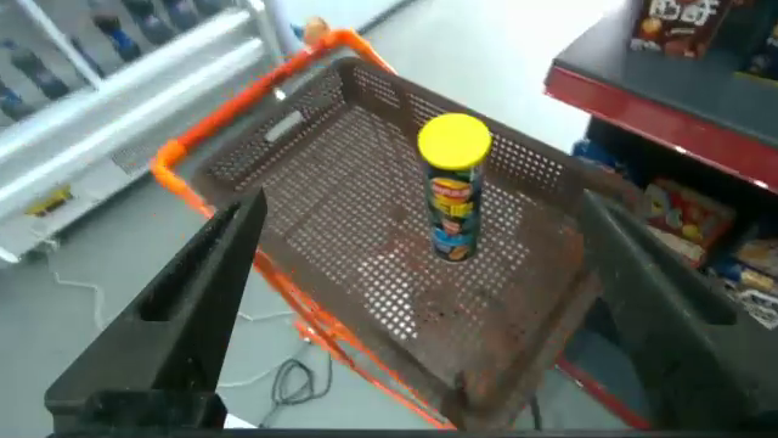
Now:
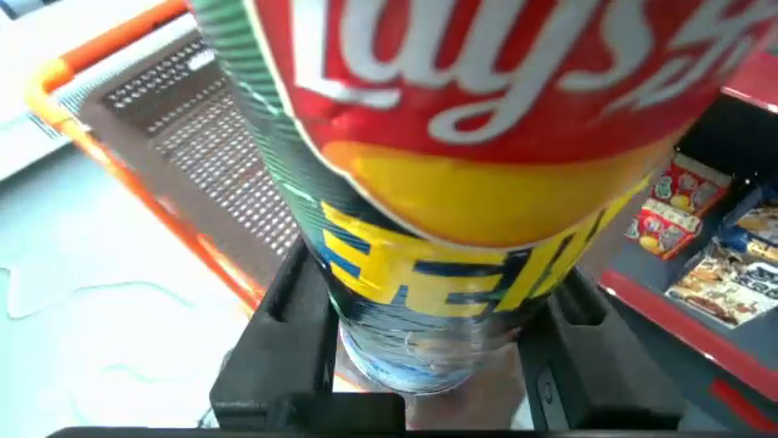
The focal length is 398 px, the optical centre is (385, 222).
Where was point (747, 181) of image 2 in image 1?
[747, 215]
